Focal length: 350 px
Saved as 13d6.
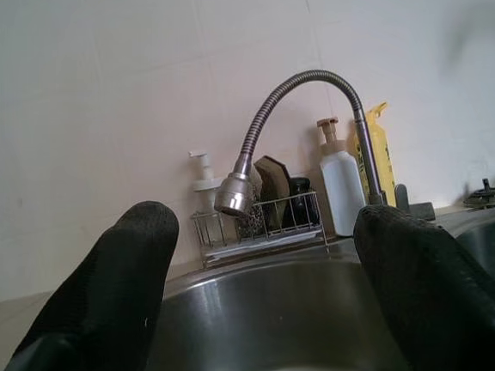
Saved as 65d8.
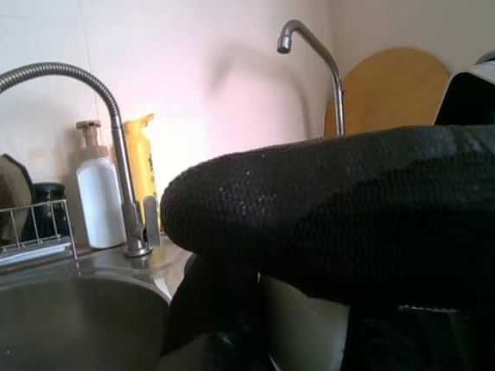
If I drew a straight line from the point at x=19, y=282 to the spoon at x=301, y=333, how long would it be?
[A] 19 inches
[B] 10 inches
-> [A] 19 inches
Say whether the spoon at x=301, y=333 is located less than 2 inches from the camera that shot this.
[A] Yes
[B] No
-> [B] No
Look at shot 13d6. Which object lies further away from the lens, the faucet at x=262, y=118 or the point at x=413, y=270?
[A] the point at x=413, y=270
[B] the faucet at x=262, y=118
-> [B] the faucet at x=262, y=118
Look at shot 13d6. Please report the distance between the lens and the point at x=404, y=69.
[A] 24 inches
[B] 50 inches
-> [A] 24 inches
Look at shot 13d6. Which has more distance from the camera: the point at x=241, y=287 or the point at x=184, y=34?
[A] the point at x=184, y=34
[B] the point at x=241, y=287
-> [A] the point at x=184, y=34
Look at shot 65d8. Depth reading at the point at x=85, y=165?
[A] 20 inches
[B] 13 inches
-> [A] 20 inches
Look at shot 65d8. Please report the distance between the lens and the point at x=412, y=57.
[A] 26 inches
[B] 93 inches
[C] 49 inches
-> [A] 26 inches
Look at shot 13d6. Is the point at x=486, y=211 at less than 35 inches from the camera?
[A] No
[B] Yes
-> [B] Yes
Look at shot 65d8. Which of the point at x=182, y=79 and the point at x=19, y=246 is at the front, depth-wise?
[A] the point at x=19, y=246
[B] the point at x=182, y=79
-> [A] the point at x=19, y=246
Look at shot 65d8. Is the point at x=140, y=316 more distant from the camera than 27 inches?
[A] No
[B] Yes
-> [A] No
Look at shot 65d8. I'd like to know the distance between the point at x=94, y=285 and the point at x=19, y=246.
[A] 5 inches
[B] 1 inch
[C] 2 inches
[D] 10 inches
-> [A] 5 inches
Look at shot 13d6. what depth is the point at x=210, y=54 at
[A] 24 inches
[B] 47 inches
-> [A] 24 inches
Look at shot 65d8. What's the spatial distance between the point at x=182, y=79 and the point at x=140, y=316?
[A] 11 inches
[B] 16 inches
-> [B] 16 inches
